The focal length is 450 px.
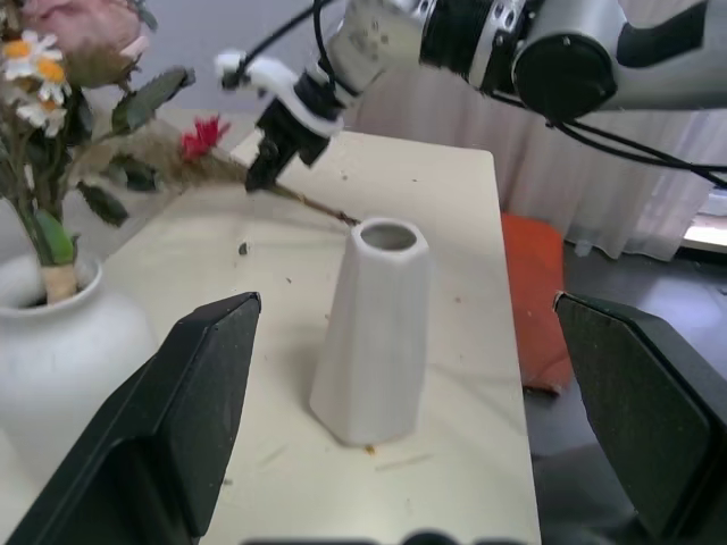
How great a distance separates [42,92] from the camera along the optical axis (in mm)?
159

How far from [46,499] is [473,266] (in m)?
0.431

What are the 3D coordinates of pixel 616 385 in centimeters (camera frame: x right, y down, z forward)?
(4.5, 2.0, 7.9)

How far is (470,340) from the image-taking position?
0.371 m

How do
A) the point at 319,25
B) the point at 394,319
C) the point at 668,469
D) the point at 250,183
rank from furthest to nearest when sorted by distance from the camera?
the point at 250,183, the point at 319,25, the point at 394,319, the point at 668,469

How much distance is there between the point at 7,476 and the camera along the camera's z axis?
0.838 feet

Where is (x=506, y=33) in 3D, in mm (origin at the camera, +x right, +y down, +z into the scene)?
(99, -167, 308)

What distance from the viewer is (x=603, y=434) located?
0.085 meters

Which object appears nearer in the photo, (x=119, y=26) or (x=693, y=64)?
(x=119, y=26)

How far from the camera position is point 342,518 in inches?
9.85

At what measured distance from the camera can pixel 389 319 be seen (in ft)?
0.785

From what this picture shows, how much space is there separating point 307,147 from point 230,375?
35.9 cm

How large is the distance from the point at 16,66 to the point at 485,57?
0.281m

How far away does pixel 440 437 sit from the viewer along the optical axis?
0.968ft

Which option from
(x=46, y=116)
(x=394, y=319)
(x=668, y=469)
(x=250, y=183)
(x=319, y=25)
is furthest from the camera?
(x=250, y=183)

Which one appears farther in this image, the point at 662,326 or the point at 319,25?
the point at 319,25

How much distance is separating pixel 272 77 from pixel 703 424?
39.3 centimetres

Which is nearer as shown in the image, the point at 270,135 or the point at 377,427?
the point at 377,427

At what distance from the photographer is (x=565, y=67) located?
0.297m

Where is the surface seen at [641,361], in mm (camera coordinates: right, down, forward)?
(45, 14, 72)

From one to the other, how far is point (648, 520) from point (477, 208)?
510 millimetres

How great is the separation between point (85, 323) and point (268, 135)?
0.853 ft

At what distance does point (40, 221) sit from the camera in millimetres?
185
